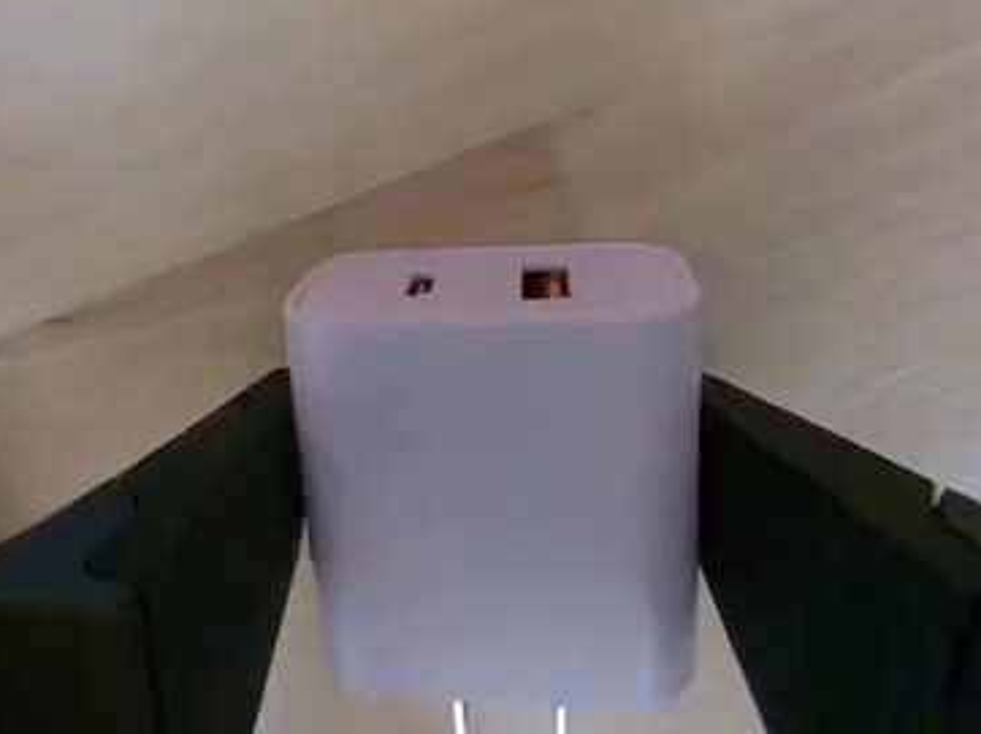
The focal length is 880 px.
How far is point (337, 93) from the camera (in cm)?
10.4
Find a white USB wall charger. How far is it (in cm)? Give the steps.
Pixel: (499, 469)
Edges: (304, 476), (697, 476)
Apparent size = 697 - 304 = 393 px
Real size ≈ 4.0 cm
Distance = focal length · real size / apparent size = 880 · 4.0 / 393 = 9.0 cm
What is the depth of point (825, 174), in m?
0.098
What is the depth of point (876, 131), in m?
0.096
